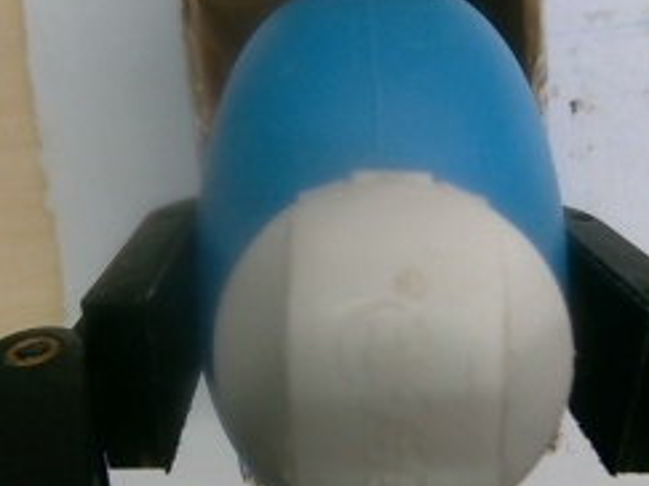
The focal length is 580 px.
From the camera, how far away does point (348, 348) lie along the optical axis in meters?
0.056

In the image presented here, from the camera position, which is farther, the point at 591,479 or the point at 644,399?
the point at 591,479

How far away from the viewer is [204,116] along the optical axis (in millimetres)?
168

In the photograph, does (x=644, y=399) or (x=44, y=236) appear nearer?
(x=644, y=399)

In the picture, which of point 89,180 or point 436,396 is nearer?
point 436,396

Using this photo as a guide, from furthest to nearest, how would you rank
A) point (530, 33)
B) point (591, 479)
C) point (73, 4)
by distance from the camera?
point (591, 479) → point (73, 4) → point (530, 33)

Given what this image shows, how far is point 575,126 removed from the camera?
324mm

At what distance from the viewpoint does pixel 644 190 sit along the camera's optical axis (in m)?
0.328

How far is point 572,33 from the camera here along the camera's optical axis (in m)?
0.319

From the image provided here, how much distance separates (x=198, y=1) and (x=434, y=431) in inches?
5.77

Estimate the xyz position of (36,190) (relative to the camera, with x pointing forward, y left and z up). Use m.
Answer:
(0.351, 0.178, 0.032)

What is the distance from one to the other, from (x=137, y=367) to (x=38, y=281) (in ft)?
1.071

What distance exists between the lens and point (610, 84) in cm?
32.1

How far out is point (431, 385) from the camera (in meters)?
0.056

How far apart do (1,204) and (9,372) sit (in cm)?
33.5

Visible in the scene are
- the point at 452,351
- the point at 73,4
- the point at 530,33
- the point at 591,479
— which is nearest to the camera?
the point at 452,351

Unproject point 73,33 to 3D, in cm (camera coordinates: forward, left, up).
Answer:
(33.0, 14.7, 12.3)

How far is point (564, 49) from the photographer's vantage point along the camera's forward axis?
1.049 ft

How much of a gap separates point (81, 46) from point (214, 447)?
0.825 feet

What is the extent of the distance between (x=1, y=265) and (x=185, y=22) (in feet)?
0.884

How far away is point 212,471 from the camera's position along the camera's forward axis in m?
0.357

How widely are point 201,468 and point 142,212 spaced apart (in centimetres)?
16.0

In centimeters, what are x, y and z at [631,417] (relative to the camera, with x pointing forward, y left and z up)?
(7.7, -4.0, -2.3)
